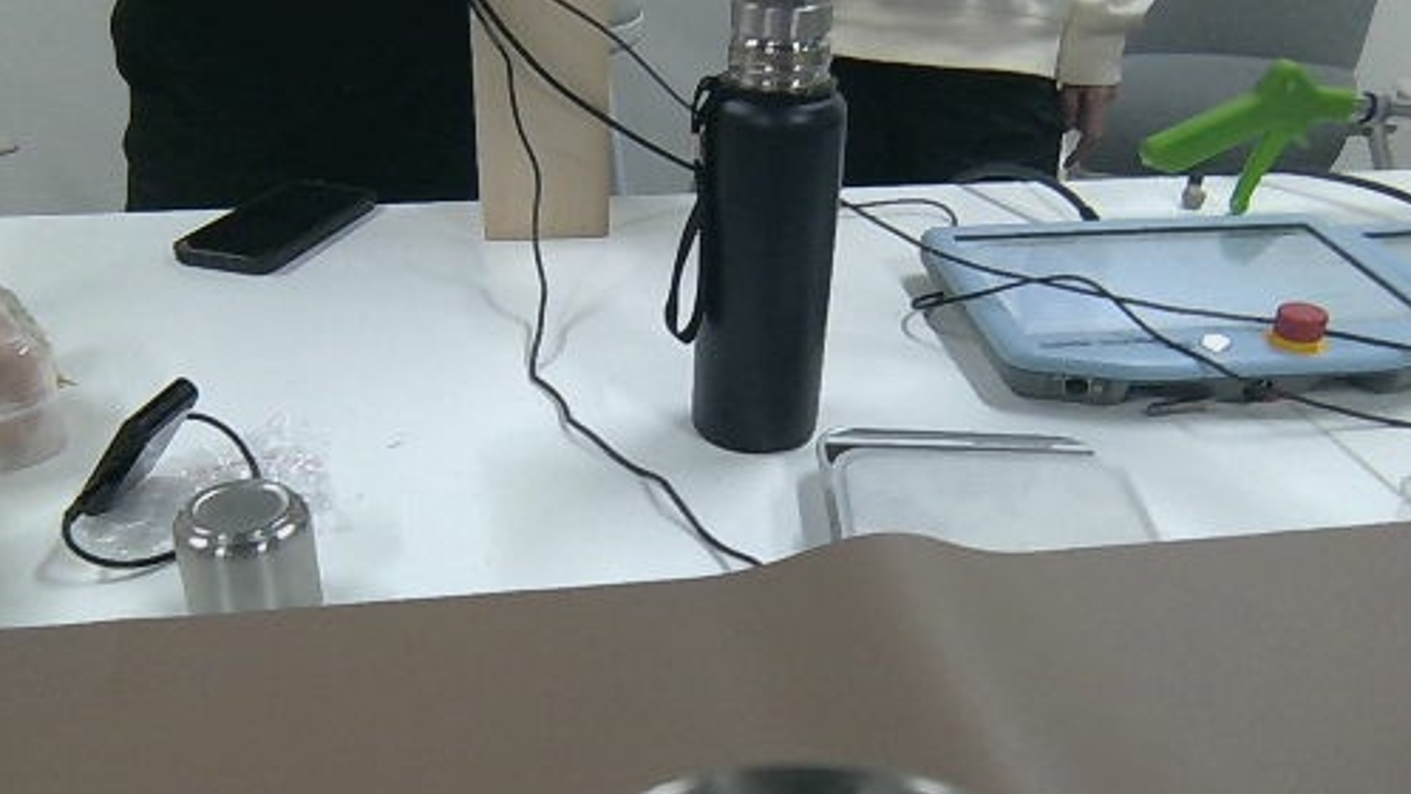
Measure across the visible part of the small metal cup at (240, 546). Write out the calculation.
True span: about 5.4 cm
Endpoints: (178, 554), (313, 538)
Span in the image = sqrt((313 - 178)^2 + (554 - 538)^2) = 136 px
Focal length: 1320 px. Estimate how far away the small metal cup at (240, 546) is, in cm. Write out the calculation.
Depth = focal length * true span / span in the image = 1320 * 5.4 / 136 = 52.4 cm
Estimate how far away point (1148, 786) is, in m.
0.358
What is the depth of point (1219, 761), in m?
0.366
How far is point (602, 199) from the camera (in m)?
0.970
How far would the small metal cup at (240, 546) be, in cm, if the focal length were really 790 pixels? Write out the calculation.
Depth = focal length * true span / span in the image = 790 * 5.4 / 136 = 31.4 cm
